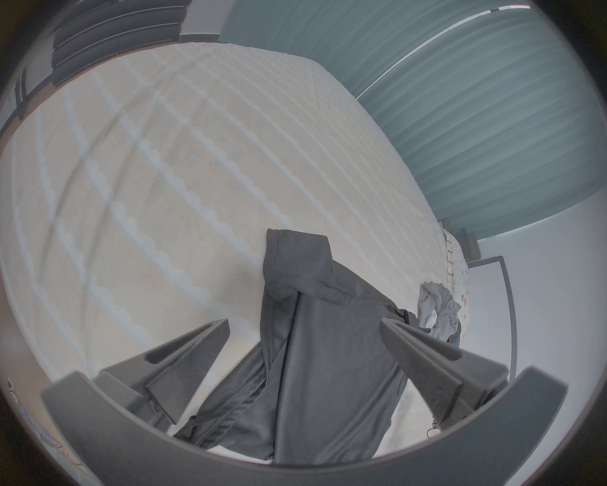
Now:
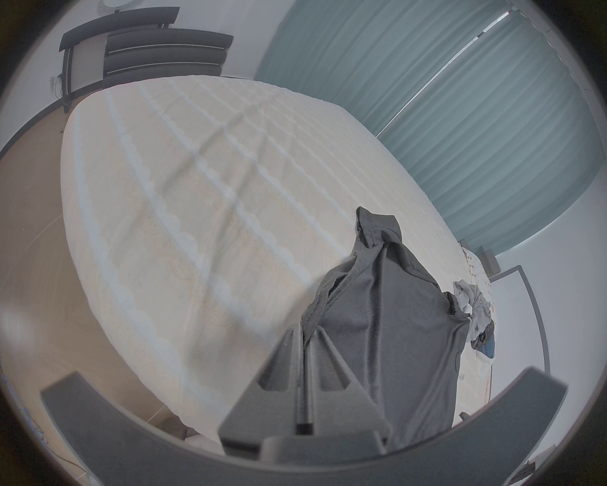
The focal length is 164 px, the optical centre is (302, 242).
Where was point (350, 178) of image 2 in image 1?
[275, 173]
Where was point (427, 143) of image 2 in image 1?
[417, 110]
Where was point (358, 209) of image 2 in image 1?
[267, 232]
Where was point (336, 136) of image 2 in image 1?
[278, 103]
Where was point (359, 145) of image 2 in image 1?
[319, 111]
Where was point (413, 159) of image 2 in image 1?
[399, 126]
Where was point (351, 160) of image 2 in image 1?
[291, 138]
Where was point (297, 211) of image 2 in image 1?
[156, 267]
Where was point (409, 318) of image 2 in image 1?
[326, 368]
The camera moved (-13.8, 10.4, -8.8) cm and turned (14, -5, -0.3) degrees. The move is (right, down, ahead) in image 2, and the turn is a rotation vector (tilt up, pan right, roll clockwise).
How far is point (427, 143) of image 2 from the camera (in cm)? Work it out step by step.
Same point in image 1: (417, 110)
Lens distortion: too large to triangulate
Depth by eye ≈ 103.7 cm
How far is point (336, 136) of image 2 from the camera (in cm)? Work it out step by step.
Same point in image 1: (278, 103)
Lens distortion: too large to triangulate
Depth by eye ≈ 48.7 cm
